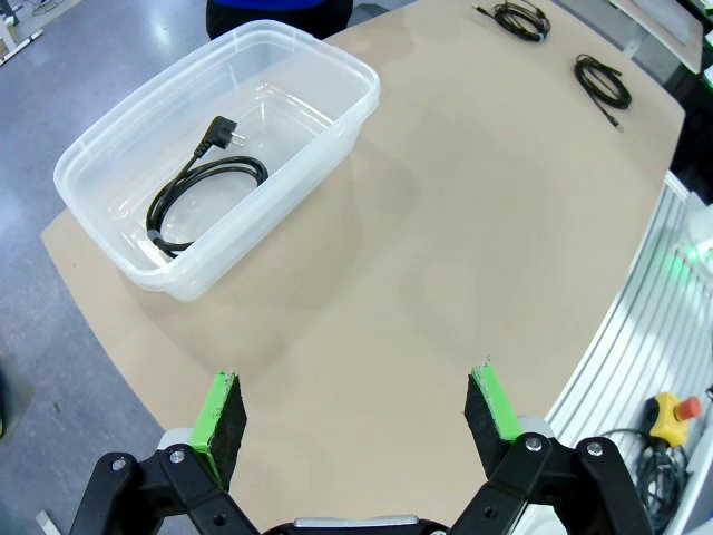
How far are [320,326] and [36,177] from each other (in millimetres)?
1848

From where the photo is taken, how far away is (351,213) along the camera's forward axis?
46.9 centimetres

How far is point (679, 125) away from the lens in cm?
67.6

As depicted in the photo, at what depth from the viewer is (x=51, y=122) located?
1557mm

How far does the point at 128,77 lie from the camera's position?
1.689 m

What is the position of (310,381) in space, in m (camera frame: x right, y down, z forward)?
(-0.045, 0.107, 0.391)

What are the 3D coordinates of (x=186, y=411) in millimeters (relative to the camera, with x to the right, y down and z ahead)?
(-169, 137, 364)

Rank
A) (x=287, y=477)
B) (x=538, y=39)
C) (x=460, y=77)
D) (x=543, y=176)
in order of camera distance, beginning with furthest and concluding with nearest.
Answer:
1. (x=538, y=39)
2. (x=460, y=77)
3. (x=543, y=176)
4. (x=287, y=477)

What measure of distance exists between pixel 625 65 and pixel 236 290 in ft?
3.246

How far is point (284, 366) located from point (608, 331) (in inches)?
22.21

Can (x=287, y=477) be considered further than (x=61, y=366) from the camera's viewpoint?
No

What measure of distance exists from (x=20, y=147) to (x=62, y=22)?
1.251m

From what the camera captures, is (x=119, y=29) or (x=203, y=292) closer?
(x=203, y=292)

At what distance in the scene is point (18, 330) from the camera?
117.4 cm

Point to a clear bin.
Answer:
(324,156)

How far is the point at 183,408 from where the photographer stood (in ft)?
1.196

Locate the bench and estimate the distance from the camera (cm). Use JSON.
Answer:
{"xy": [446, 223], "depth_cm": 48.0}

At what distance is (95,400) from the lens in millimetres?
1130

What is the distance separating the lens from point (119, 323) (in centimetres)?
38.8
